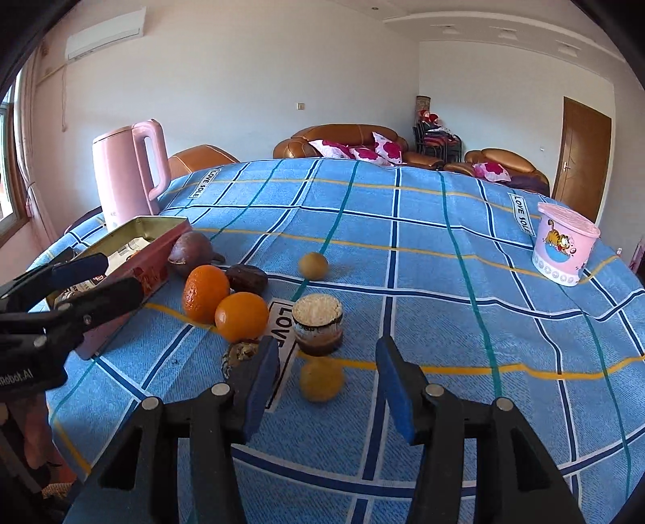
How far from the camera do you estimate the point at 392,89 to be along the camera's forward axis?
9.643 ft

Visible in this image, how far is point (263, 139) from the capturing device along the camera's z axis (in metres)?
2.27

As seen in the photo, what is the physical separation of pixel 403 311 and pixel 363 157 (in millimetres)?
2489

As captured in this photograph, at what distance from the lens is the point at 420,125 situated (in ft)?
10.41

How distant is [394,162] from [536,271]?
9.210 feet

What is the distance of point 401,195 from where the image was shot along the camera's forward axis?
0.36 metres

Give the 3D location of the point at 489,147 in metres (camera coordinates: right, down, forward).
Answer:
(2.576, -2.046, 2.854)

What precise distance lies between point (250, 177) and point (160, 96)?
2.16 meters

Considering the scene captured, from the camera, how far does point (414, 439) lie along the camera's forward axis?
0.197 feet

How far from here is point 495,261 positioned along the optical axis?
0.25m

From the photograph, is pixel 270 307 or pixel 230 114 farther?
pixel 230 114

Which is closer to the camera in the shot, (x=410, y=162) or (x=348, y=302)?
(x=348, y=302)

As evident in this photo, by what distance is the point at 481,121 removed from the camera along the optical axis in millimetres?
2748

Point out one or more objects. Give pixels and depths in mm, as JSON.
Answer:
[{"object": "small yellow fruit", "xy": [321, 380], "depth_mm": 129}]

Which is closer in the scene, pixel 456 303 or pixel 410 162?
pixel 456 303

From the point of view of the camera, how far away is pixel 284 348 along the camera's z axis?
16.8 cm

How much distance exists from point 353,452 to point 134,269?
24.2 cm

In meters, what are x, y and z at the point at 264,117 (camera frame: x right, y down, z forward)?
(-0.638, -1.675, 2.150)
